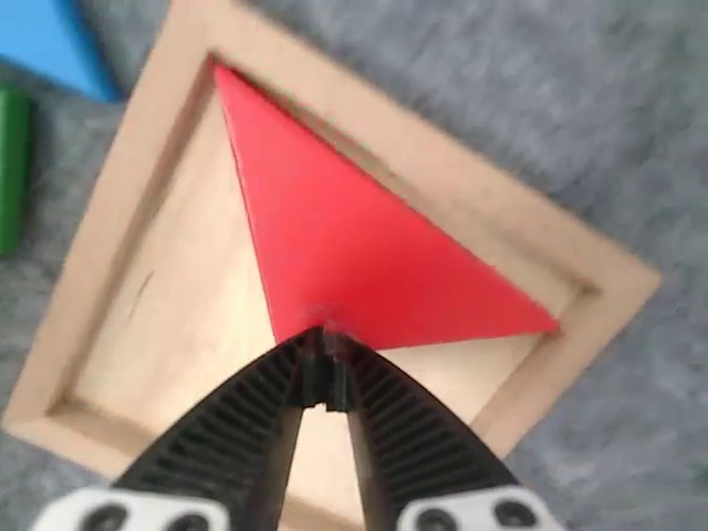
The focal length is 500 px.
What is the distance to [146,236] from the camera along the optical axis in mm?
118

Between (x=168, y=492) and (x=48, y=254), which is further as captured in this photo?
(x=48, y=254)

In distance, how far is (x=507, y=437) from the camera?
5.23 inches

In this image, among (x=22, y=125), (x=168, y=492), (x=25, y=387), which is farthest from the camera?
(x=25, y=387)

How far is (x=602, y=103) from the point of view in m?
0.109

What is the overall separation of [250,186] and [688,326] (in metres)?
0.115

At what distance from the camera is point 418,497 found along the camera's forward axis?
0.263 ft

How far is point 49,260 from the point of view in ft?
0.402

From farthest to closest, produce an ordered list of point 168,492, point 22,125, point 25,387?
point 25,387
point 22,125
point 168,492

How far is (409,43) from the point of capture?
10.4 centimetres

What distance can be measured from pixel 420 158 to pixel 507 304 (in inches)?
1.54

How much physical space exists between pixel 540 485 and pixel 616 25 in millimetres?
123

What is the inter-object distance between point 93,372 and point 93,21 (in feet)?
0.282

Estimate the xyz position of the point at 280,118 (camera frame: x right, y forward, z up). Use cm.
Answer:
(-1.7, 10.1, 3.0)

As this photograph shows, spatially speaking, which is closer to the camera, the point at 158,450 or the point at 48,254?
the point at 158,450

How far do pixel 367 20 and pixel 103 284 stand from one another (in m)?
0.084

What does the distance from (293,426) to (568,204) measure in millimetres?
80

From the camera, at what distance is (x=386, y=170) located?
4.35 inches

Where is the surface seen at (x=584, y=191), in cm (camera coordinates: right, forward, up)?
(5.1, 11.6, 1.7)

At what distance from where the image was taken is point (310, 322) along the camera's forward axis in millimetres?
119

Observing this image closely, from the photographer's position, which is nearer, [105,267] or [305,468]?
[105,267]

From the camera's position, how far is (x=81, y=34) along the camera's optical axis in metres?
0.099

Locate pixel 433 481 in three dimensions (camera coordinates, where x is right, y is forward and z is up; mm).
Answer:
(11, 84, -36)
